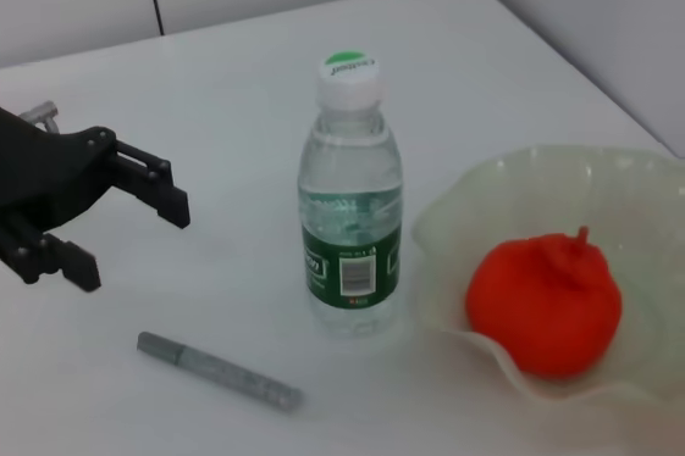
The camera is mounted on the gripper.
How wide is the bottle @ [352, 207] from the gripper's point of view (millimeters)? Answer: The bottle @ [352, 207] is roughly 58 mm across.
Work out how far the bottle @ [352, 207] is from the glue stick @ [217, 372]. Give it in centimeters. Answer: The actual distance between the bottle @ [352, 207] and the glue stick @ [217, 372] is close to 13.2 cm.
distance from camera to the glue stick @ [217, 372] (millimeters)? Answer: Looking through the camera, the glue stick @ [217, 372] is about 451 mm away.
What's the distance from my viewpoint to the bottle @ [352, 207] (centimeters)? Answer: Seen from the camera, the bottle @ [352, 207] lies at a depth of 40.6 cm.
